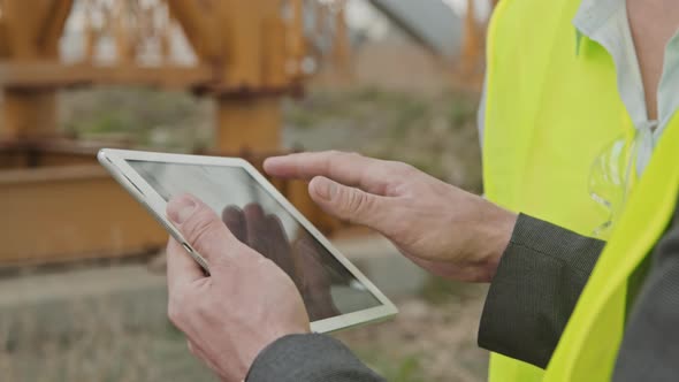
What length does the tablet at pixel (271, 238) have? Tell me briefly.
24.0 cm end to end.
